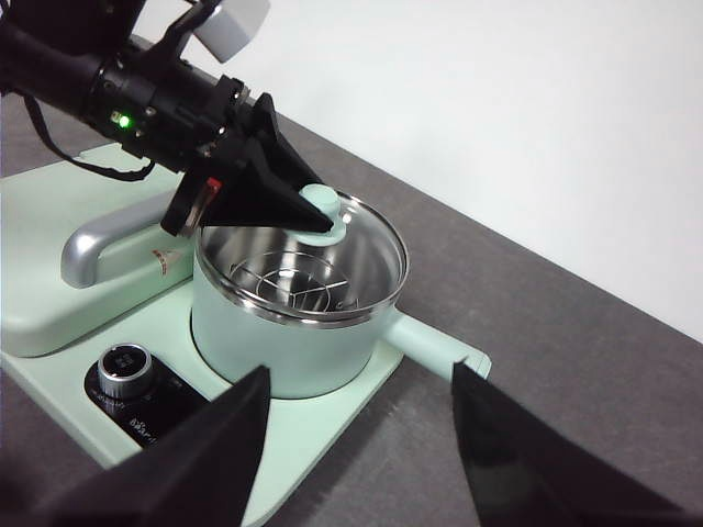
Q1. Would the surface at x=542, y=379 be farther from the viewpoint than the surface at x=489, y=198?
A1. no

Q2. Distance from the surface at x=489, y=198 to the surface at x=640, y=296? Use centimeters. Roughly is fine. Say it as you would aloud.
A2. twenty-four centimetres

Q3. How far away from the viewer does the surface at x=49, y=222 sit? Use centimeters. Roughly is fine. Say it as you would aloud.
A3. forty centimetres

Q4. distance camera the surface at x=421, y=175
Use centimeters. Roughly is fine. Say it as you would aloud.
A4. seventy-seven centimetres

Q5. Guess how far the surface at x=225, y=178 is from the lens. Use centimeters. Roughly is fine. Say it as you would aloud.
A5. twenty-eight centimetres

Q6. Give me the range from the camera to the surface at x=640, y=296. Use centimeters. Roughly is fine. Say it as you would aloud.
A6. sixty-eight centimetres

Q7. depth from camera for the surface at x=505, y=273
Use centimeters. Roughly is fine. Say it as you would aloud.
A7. sixty-six centimetres

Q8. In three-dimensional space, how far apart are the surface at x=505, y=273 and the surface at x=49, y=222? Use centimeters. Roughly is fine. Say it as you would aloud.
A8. fifty-two centimetres

